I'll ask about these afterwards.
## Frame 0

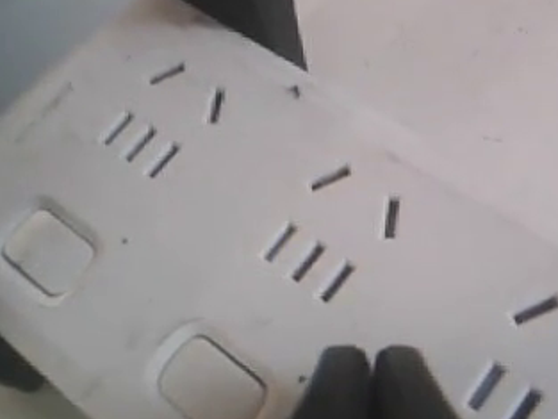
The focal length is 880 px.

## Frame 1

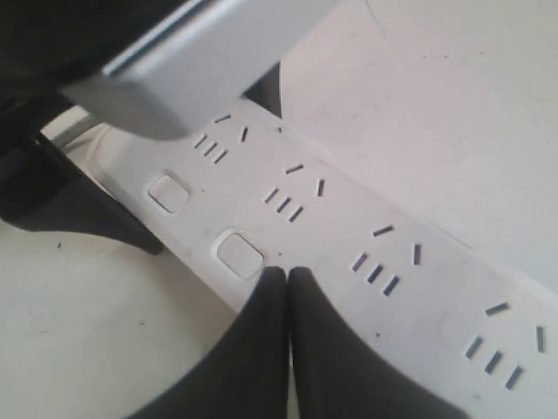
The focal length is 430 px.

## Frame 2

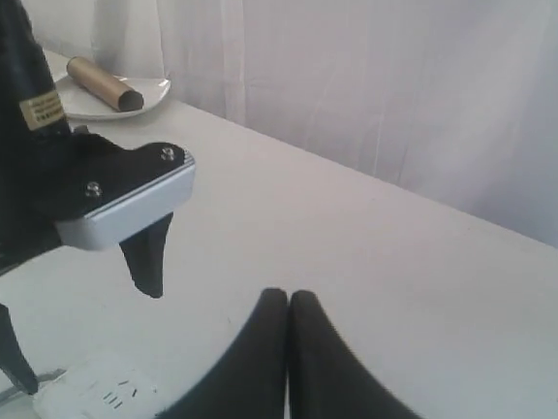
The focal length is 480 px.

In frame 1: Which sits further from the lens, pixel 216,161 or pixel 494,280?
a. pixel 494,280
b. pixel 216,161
b
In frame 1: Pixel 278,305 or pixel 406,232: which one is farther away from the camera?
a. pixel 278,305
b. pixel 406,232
b
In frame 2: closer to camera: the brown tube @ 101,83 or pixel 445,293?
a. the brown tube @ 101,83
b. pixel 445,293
b
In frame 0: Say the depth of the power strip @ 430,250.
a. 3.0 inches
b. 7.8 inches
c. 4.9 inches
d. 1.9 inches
c
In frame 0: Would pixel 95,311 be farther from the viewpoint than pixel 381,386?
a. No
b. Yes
b
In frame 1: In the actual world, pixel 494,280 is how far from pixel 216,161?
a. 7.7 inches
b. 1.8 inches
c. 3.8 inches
c
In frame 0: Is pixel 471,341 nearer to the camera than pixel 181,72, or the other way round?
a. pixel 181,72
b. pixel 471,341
b
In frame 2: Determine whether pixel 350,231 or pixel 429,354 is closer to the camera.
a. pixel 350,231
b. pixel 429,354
b
